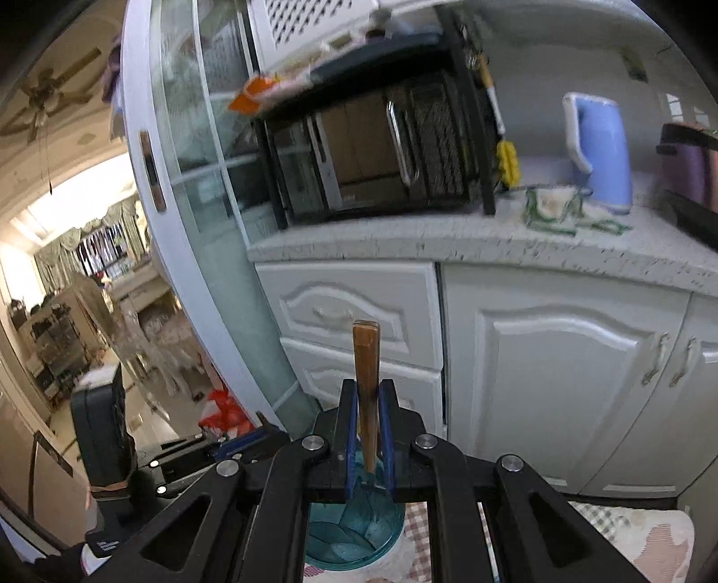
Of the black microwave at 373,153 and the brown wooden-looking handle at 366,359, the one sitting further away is the black microwave.
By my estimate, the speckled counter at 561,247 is 28 cm from the camera.
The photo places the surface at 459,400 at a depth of 55 cm.
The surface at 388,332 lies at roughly 52 cm from the camera.
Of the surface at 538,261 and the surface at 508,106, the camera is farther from the surface at 508,106.
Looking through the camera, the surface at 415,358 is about 52 cm away.
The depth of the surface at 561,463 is 47 cm.
